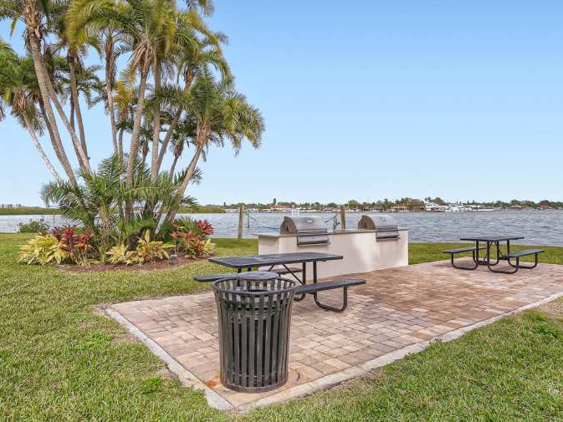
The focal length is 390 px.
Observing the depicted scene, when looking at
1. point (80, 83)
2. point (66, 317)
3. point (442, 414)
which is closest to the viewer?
point (442, 414)

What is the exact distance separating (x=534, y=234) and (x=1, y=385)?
35888mm

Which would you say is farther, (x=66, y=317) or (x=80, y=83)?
(x=80, y=83)

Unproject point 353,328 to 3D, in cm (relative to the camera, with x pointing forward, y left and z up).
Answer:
(454, -85, -139)

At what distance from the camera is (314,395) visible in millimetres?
2911

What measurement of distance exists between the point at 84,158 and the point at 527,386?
11.9 metres

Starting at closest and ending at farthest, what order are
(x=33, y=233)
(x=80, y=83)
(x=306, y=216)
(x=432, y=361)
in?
(x=432, y=361) → (x=306, y=216) → (x=80, y=83) → (x=33, y=233)

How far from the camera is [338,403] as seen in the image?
2.74 meters

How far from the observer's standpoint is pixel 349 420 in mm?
2485

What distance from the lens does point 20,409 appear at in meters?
2.67

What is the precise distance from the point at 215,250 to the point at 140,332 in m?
8.36

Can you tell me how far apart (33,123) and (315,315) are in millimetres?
13452

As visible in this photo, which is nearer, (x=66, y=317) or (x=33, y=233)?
(x=66, y=317)

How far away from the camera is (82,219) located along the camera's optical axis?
10037 mm

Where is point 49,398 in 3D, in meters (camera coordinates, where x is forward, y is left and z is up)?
(2.83, 1.67, -1.36)

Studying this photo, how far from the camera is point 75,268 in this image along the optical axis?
365 inches

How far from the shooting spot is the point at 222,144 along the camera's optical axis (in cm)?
1410

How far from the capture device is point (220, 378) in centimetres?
320

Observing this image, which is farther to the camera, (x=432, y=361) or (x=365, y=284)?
(x=365, y=284)

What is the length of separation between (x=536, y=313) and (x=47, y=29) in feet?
44.6

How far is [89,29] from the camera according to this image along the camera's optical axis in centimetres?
1033

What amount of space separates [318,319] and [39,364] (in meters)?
3.01

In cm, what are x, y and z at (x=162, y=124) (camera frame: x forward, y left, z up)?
(1414, 427, 309)
